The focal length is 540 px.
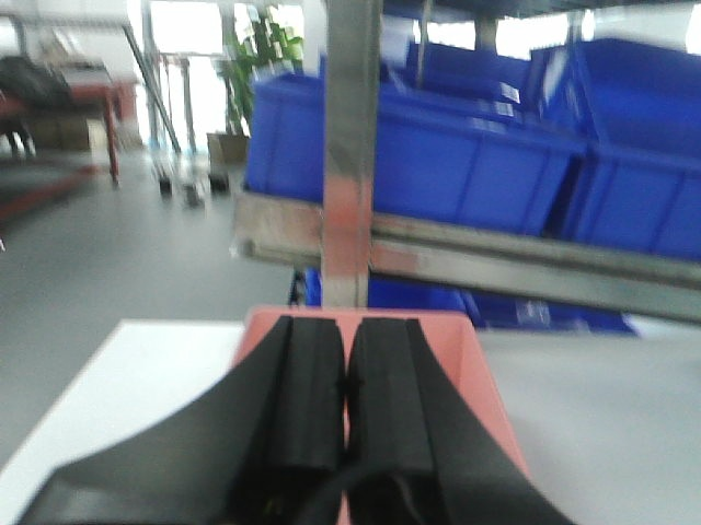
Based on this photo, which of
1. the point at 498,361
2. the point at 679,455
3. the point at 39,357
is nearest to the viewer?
the point at 679,455

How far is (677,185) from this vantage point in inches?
29.98

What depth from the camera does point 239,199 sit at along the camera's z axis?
796mm

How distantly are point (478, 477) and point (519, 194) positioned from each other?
2.461ft

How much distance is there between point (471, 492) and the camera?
2.55 inches

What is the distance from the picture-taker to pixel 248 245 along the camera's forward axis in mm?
748

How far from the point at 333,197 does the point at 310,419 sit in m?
0.581

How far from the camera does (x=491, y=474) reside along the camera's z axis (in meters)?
0.069

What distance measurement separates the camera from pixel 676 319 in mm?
807

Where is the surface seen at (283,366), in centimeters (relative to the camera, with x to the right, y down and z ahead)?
(-1.0, 2.3, 9.5)

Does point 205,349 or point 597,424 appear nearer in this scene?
point 597,424

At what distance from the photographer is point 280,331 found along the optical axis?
0.348ft

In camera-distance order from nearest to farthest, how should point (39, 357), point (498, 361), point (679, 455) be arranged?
1. point (679, 455)
2. point (498, 361)
3. point (39, 357)

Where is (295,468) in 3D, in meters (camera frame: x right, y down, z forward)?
(-0.006, 0.032, 0.075)

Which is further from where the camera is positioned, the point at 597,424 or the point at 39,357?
the point at 39,357

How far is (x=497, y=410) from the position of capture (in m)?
0.471

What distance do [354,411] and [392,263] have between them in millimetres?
700

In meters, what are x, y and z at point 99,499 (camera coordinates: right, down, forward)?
(-0.024, 0.026, 0.054)

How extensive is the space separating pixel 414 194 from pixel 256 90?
25.8 cm

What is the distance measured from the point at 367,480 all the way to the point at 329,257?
654mm

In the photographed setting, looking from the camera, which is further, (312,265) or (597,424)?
(312,265)

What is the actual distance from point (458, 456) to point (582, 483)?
531 mm

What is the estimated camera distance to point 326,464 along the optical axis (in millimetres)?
76
